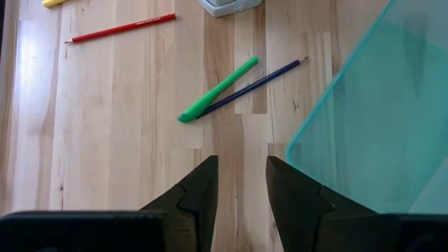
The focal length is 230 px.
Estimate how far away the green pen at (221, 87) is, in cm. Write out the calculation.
Physical span ≈ 13.5 cm
Edges: (182, 122), (257, 57)
Span in the image = √((257 - 182)² + (122 - 57)²) = 99 px
Depth = focal length × physical span / span in the image = 230 × 13.5 / 99 = 31.4 cm
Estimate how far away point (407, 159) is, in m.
0.286
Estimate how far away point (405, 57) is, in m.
0.297
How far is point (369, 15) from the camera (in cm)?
30.7
